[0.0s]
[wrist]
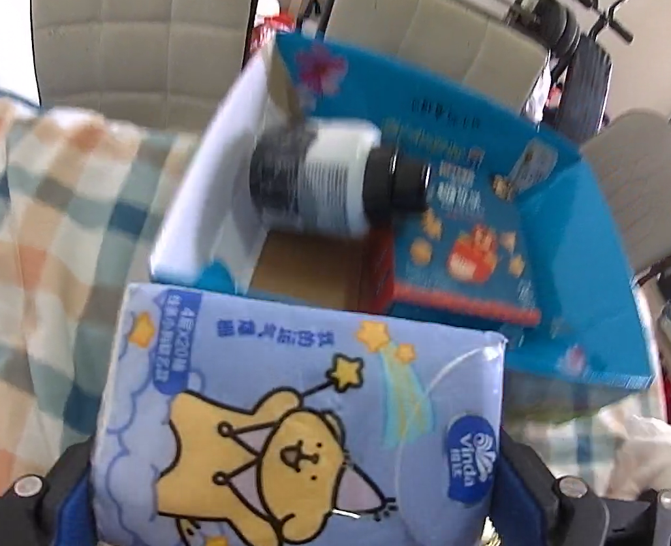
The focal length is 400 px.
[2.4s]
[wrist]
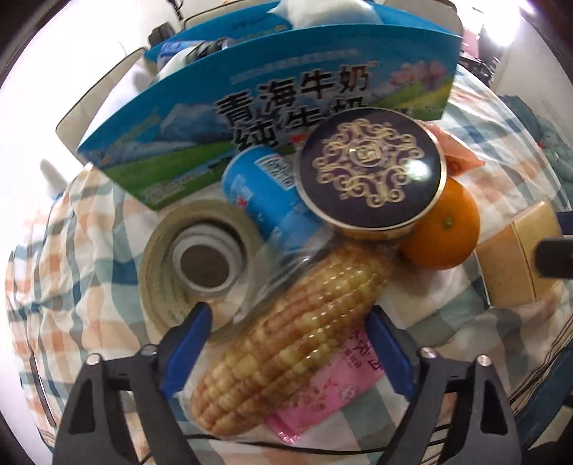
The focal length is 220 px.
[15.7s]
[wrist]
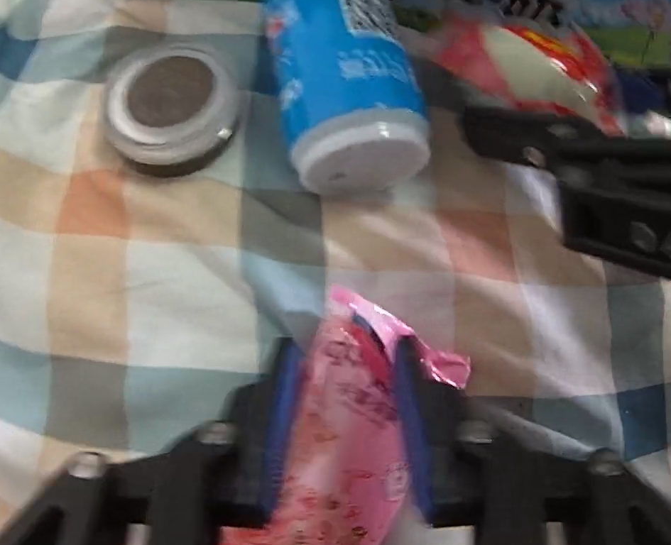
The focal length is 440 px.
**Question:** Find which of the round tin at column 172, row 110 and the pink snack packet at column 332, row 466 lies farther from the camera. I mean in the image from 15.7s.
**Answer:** It's the round tin.

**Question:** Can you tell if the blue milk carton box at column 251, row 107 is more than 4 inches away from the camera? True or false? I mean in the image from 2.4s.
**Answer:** True.

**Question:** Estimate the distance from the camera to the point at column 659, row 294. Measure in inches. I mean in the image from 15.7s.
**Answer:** 6 inches.

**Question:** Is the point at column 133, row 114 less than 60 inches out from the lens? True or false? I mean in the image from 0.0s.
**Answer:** True.

